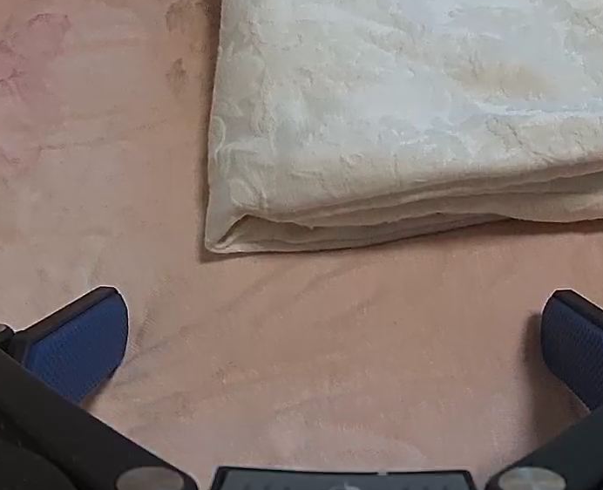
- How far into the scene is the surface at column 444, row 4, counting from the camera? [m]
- 0.203 meters.
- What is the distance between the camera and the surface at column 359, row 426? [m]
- Depth: 0.137 meters.
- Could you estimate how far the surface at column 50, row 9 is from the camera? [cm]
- The surface at column 50, row 9 sits about 26.2 centimeters away.
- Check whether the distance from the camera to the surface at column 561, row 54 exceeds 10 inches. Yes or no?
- no
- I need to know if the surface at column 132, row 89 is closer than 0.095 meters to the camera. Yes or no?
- no
